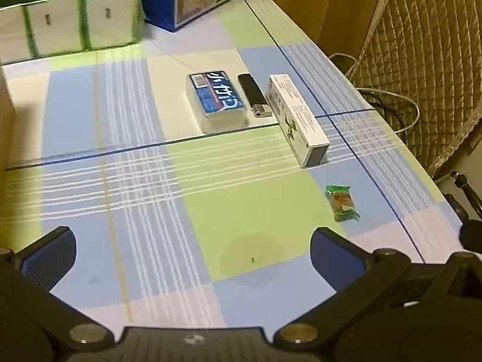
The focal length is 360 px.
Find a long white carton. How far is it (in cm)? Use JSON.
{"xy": [301, 129], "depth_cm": 39.4}
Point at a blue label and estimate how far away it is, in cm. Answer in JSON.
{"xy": [215, 92], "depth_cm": 43.9}
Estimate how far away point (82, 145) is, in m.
0.409
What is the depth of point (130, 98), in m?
0.469
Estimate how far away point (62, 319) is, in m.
0.063
